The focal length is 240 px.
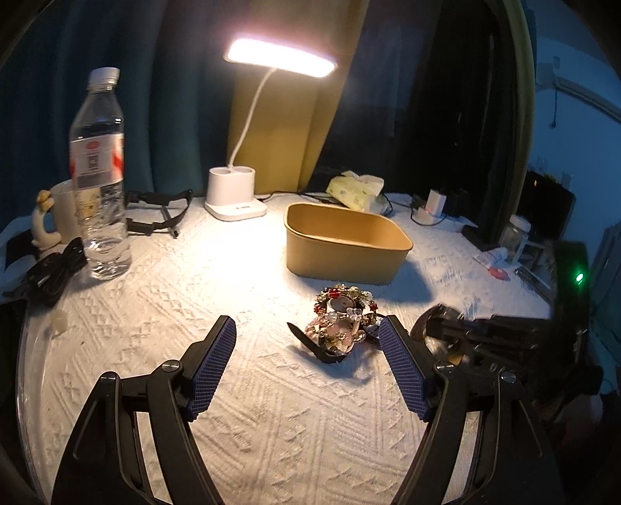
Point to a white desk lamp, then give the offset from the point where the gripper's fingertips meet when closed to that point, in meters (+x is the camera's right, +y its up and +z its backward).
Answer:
(237, 194), offset (-0.127, 0.142, -0.279)

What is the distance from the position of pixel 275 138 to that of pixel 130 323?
1.391ft

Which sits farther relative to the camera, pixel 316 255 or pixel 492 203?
pixel 492 203

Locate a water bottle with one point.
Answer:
(99, 175)

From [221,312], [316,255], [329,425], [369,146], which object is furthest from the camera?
[369,146]

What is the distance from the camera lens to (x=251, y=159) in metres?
0.462

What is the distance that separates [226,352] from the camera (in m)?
0.097

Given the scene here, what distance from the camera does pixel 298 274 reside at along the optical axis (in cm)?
28.3

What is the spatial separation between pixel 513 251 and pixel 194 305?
26.07 inches

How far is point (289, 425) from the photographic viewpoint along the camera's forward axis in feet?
0.424

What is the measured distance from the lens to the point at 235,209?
1.299 ft

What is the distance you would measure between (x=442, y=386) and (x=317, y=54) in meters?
0.346

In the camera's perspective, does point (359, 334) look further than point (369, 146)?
No

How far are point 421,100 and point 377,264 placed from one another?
3.376 feet

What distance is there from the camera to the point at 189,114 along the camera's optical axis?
0.346 metres

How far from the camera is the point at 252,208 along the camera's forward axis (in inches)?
16.38

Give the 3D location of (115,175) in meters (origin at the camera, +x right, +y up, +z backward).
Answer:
(-0.184, 0.075, -0.164)

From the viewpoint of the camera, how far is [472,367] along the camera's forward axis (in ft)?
0.391

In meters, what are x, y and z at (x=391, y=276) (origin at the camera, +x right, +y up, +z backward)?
(0.105, -0.028, -0.288)
